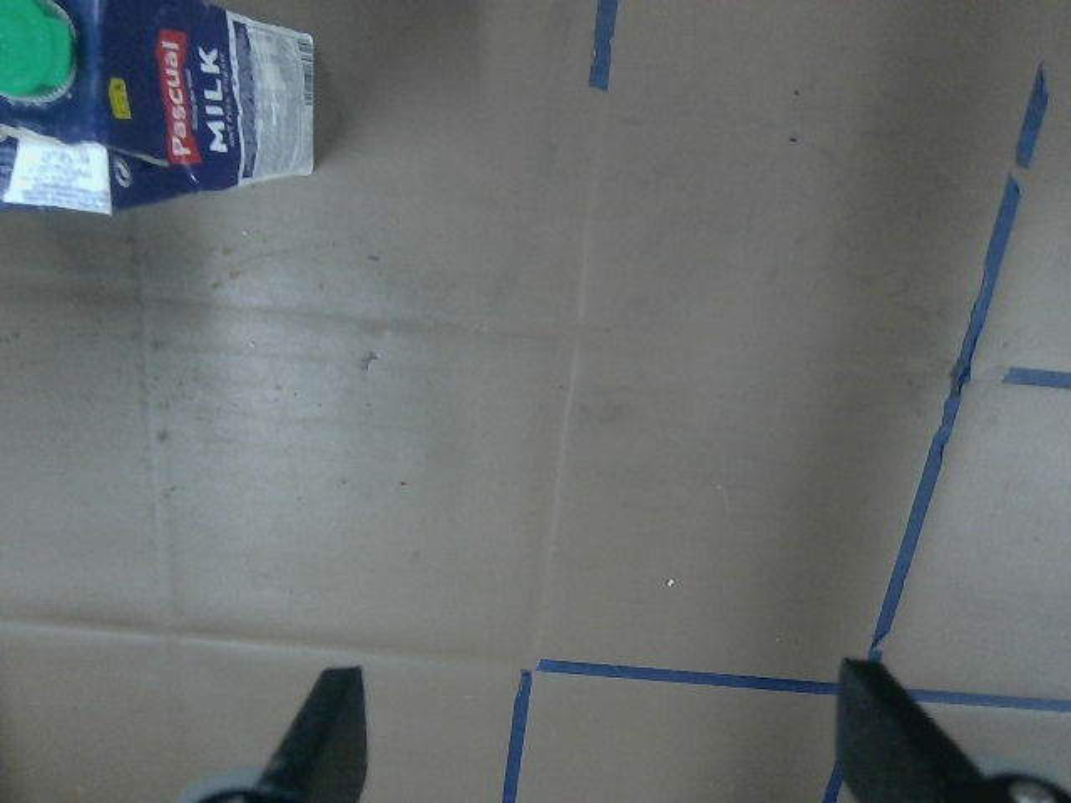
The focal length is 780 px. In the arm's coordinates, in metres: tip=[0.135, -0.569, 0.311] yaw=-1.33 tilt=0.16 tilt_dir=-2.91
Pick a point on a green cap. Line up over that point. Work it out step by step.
Green cap: pixel (35, 34)
Where the gripper would land: (559, 354)
Gap right in the image ≈ -0.158 m
Gap up in the image ≈ 0.146 m
Image right, in the arm's axes = (cos(yaw), sin(yaw)) = (cos(-1.33), sin(-1.33)) = (0.238, -0.971)
Image up, in the arm's axes = (-sin(yaw), cos(yaw)) = (0.971, 0.238)
Move = gap right · image right + gap up · image up = -0.158 · (0.238, -0.971) + 0.146 · (0.971, 0.238) = (0.104, 0.188) m
Goal = tip + move = (0.135, -0.569) + (0.104, 0.188) = (0.239, -0.381) m
Distance to move = √(0.104² + 0.188²) = 0.215 m
Lined up before moving (within 0.02 m)? 0.215 ≥ 0.02, so no
